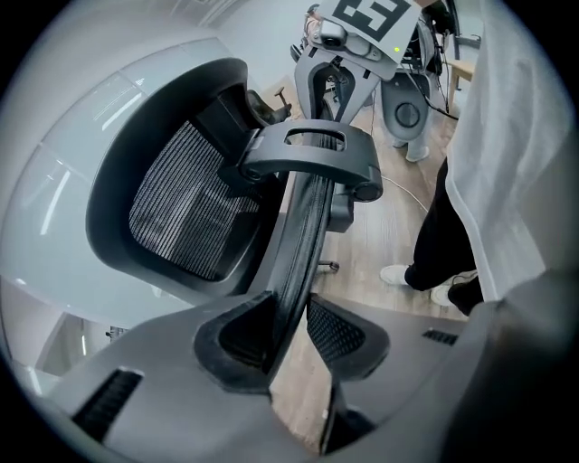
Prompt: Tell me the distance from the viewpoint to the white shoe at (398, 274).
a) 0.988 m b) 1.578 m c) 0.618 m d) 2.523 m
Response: c)

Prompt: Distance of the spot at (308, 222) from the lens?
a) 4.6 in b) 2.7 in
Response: a)

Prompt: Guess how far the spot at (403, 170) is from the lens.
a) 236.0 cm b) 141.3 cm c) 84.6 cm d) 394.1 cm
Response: c)

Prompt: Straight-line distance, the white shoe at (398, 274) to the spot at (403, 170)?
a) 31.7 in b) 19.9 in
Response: a)

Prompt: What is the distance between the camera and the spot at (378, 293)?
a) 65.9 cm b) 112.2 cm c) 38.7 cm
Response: a)

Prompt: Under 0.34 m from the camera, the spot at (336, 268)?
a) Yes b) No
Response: b)

